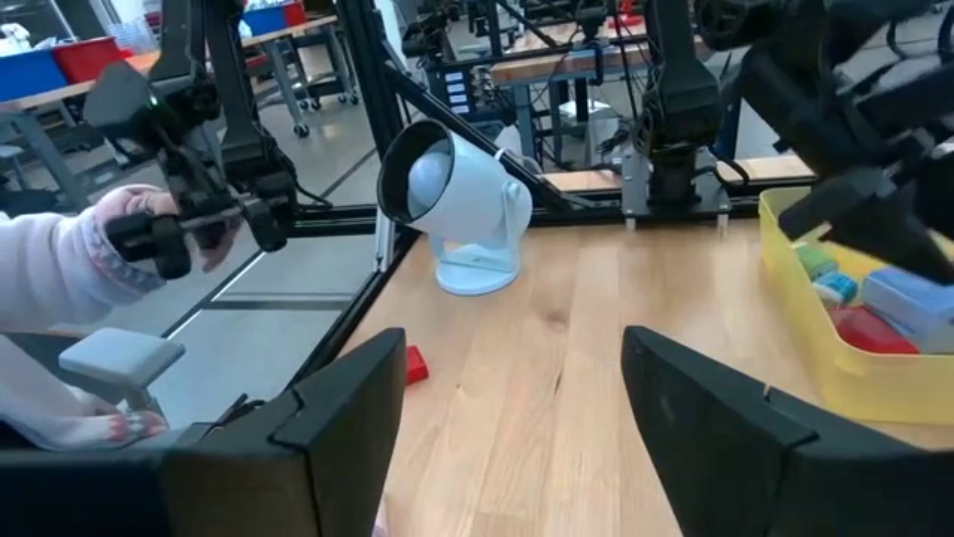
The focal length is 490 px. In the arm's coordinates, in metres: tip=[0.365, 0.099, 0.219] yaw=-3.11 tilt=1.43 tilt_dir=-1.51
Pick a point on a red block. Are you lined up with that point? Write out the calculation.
Red block: at (419, 373)
Where the gripper would land, going straight down: below the image
Gap right in the image: about -0.103 m
Gap up in the image: about 0.255 m
Image right, in the arm's axes = (cos(yaw), sin(yaw)) = (cos(-3.11), sin(-3.11)) = (-1.000, -0.032)
Image up, in the arm's axes = (-sin(yaw), cos(yaw)) = (0.032, -1.000)
Move = gap right * image right + gap up * image up = -0.103 * (-1.000, -0.032) + 0.255 * (0.032, -1.000) = (0.111, -0.252) m
New position = tip + move = (0.365, 0.099) + (0.111, -0.252) = (0.476, -0.153) m
Distance to move = sqrt(0.111^2 + (-0.252)^2) = 0.275 m
Lined up (within 0.02 m)? 0.275 >= 0.02, so no
